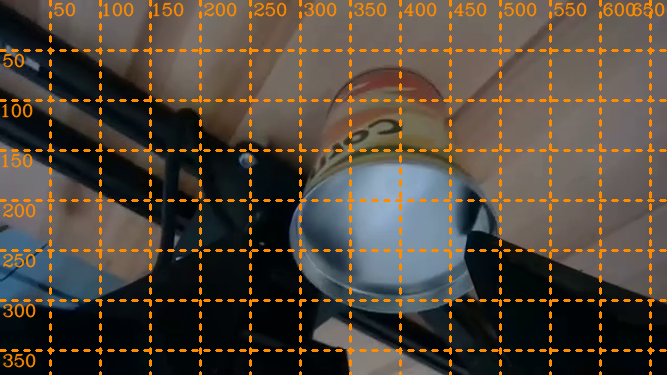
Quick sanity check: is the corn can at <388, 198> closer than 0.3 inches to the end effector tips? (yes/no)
no
